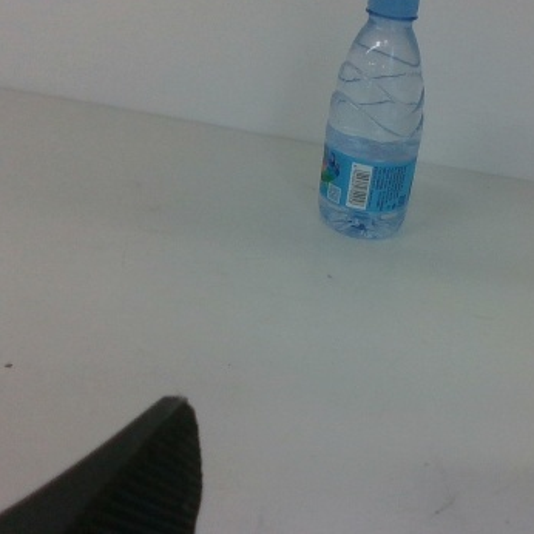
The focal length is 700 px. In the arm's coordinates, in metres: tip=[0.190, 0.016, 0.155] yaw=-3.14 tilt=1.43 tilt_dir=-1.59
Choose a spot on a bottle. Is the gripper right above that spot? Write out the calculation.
Bottle: pixel (377, 101)
Spot straight below the gripper: below the picture
Offset right in the picture ≈ 0.004 m
Offset up in the picture ≈ 0.350 m
Picture right, in the arm's axes = (cos(yaw), sin(yaw)) = (cos(-3.14), sin(-3.14)) = (-1.000, -0.002)
Picture up, in the arm's axes = (-sin(yaw), cos(yaw)) = (0.002, -1.000)
Move = offset right * picture right + offset up * picture up = 0.004 * (-1.000, -0.002) + 0.350 * (0.002, -1.000) = (-0.003, -0.350) m
New position = tip + move = (0.190, 0.016) + (-0.003, -0.350) = (0.187, -0.334) m
Distance to move = sqrt((-0.003)^2 + (-0.350)^2) = 0.350 m
Lined up (within 0.02 m)? 0.350 >= 0.02, so no
